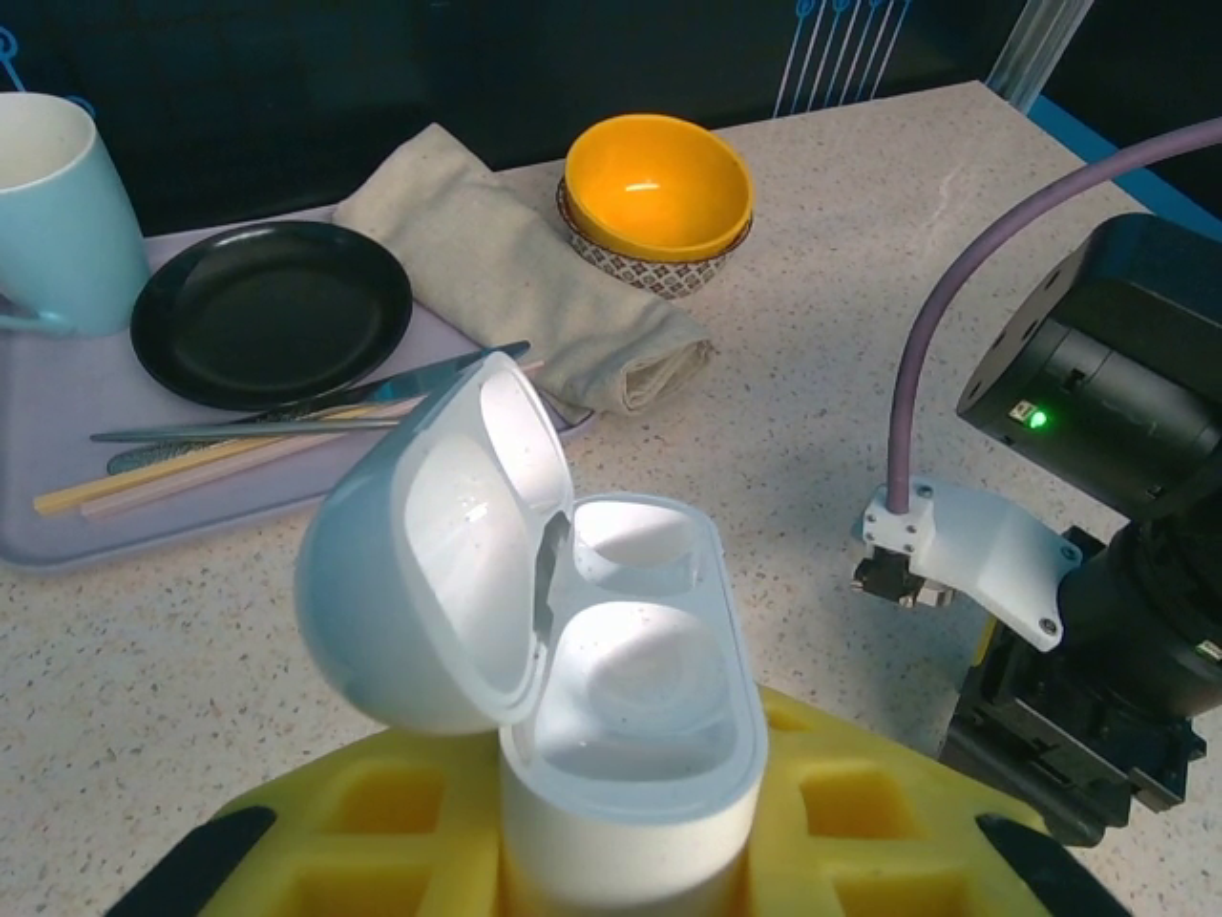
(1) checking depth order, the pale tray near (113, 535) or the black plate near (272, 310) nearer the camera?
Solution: I'd say the pale tray.
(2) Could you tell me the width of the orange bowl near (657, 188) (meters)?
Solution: About 0.114 m, judging by the image.
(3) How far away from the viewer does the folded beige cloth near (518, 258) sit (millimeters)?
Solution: I'd say 448 mm.
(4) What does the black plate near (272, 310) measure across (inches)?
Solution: Best guess: 5.9 in.
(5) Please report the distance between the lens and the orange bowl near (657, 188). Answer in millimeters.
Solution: 475 mm from the camera.
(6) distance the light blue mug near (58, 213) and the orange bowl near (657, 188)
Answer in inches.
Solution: Just about 12.7 in.
